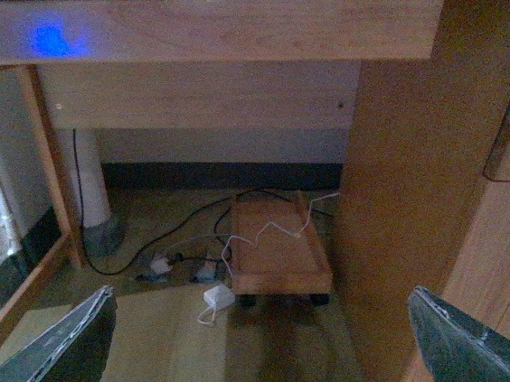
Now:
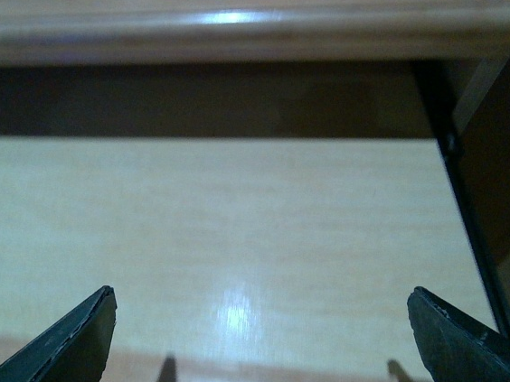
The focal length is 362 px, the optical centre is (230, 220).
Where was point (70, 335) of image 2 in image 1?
on the gripper
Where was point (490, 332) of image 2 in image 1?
on the gripper
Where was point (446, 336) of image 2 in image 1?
on the gripper
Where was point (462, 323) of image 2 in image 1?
on the gripper
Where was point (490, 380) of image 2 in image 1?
on the gripper
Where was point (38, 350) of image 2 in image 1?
on the gripper
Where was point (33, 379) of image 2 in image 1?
on the gripper
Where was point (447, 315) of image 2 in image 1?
on the gripper
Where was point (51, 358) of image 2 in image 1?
on the gripper
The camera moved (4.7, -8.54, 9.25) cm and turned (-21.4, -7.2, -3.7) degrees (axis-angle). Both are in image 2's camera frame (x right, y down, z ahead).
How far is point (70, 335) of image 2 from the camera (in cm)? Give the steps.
Match in image 1: it moves with the camera, so can't triangulate
Depth ~ 7.8 cm
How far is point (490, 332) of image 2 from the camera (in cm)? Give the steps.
Match in image 1: it moves with the camera, so can't triangulate
Depth ~ 8.0 cm
